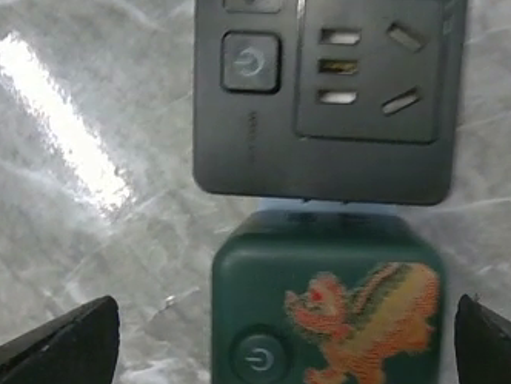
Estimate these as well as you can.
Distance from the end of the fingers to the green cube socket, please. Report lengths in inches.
0.6 in

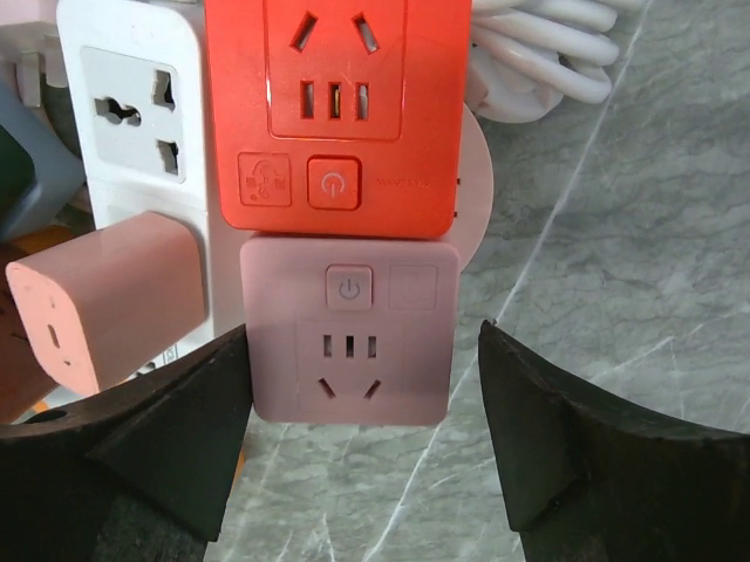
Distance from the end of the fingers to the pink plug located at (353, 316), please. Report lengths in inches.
1.0 in

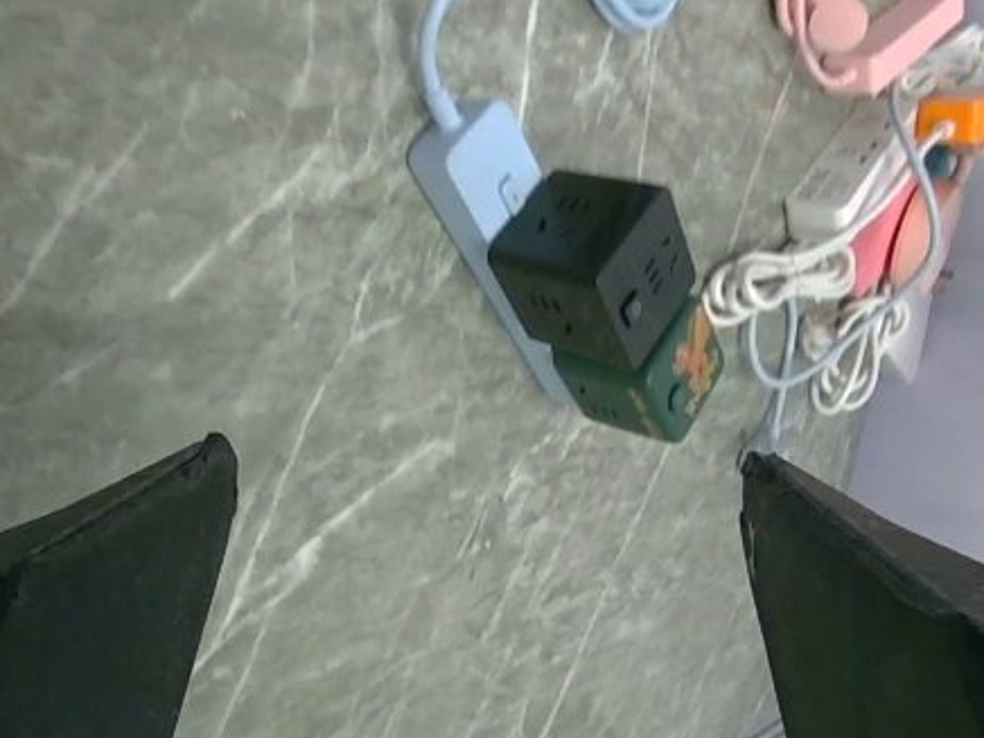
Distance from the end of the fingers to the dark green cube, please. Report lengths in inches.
10.2 in

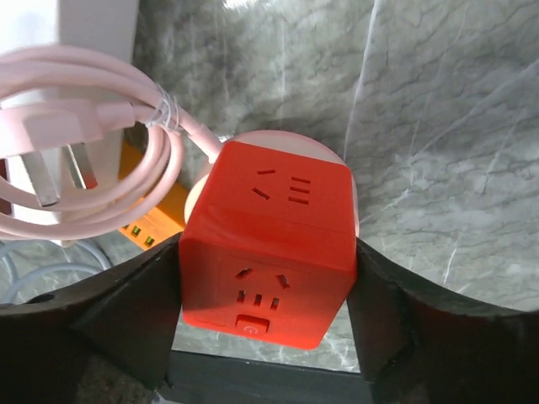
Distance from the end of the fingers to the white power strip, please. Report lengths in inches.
4.6 in

